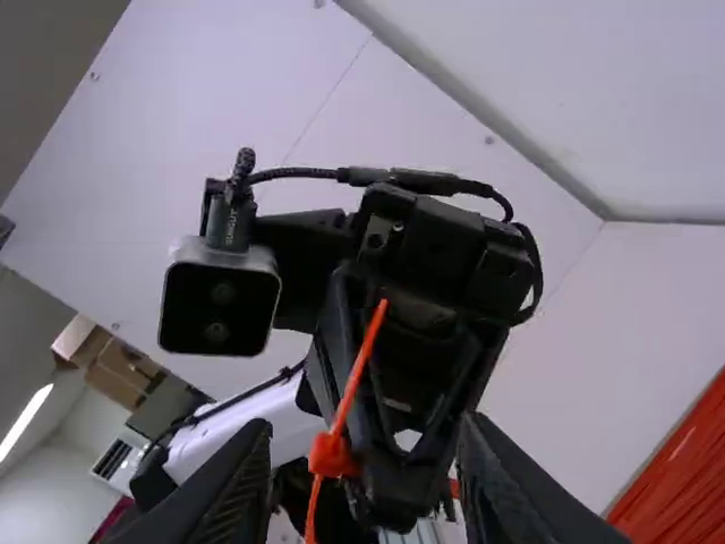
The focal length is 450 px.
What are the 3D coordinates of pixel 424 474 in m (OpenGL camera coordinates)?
(0.015, -0.048, -0.109)

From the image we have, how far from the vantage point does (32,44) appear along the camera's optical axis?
0.730 meters

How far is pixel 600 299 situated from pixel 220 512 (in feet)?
2.755

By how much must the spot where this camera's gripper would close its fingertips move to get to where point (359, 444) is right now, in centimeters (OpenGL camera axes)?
(-0.2, -0.8, -1.8)

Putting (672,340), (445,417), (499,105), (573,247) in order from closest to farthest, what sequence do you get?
(445,417)
(672,340)
(499,105)
(573,247)

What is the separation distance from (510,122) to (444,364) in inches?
32.30

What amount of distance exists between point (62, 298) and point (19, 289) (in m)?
2.708

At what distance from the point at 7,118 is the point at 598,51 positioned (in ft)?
3.041

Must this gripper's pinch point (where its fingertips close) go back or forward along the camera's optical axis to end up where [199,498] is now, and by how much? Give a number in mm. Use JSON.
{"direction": "back", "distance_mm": 33}

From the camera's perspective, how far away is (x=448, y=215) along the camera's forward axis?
6.25 inches

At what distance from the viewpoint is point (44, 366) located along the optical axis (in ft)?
12.546

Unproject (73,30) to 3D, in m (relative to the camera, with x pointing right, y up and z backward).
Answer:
(-0.506, 0.430, -0.765)

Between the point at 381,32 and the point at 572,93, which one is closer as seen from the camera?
the point at 572,93

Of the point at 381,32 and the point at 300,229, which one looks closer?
the point at 300,229

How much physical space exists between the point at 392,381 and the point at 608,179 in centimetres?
80.2

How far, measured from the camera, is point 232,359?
892mm

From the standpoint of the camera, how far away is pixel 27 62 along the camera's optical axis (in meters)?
0.740

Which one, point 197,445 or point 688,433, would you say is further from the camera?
point 688,433

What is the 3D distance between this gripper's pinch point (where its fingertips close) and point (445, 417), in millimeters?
38

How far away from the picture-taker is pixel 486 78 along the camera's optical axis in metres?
0.771

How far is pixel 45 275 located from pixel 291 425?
778 mm

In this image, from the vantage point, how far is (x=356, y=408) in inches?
4.78

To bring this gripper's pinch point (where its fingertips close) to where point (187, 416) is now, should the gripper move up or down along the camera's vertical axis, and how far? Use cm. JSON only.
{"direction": "down", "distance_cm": 8.7}

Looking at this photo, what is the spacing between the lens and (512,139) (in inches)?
34.65

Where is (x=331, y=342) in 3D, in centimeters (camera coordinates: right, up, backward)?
(-1.1, -2.2, -15.0)

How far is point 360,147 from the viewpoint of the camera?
859 millimetres

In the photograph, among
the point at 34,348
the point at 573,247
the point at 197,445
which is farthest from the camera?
the point at 34,348
